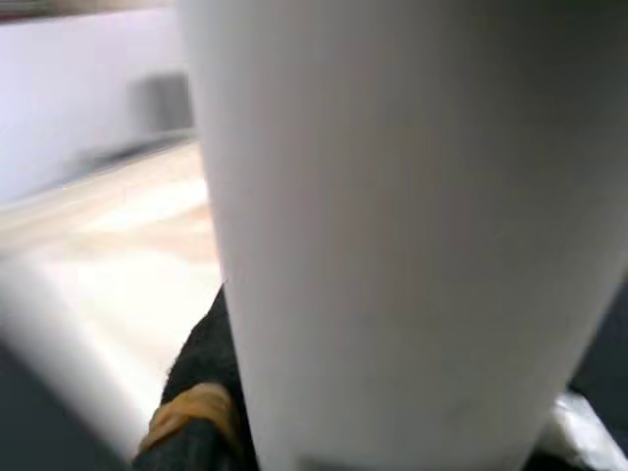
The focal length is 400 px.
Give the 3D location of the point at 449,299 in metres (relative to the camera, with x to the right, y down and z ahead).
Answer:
(0.020, 0.010, 0.057)

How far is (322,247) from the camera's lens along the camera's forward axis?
0.055 metres

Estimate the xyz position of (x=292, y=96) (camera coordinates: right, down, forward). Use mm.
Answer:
(-3, -17, 51)

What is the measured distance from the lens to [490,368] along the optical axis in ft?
0.216

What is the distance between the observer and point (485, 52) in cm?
4.9

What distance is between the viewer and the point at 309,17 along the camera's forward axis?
0.169 ft

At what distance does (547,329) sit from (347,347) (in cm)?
3.1

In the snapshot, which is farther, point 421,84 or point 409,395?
point 409,395

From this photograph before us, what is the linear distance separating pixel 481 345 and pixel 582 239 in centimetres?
2.1

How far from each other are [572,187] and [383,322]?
32 millimetres

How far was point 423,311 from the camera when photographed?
60 millimetres

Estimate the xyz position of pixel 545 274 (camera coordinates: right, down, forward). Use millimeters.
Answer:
(33, 6, 56)

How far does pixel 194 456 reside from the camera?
2.60 inches

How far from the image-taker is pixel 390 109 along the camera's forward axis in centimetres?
4.9

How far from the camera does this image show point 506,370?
0.066m

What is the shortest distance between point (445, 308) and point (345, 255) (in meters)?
0.017

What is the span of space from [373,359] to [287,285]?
20mm

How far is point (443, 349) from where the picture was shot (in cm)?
6.3

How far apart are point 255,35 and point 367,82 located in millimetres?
16
